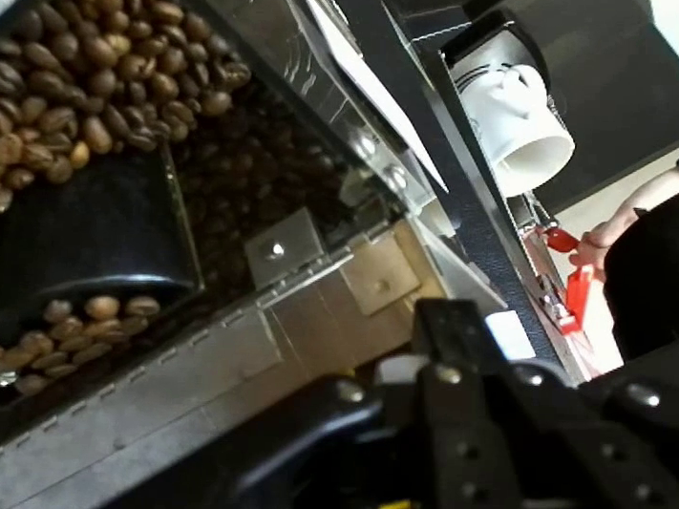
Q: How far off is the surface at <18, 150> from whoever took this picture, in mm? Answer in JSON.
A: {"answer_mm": 201}
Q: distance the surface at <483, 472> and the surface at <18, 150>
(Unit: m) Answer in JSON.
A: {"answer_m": 0.166}
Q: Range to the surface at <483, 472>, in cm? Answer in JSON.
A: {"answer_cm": 9.1}
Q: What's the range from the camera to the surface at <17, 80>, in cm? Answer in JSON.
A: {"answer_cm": 19.2}
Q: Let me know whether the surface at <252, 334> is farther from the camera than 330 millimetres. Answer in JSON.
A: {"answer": false}
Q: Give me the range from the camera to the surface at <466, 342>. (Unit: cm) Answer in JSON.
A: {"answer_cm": 14.4}
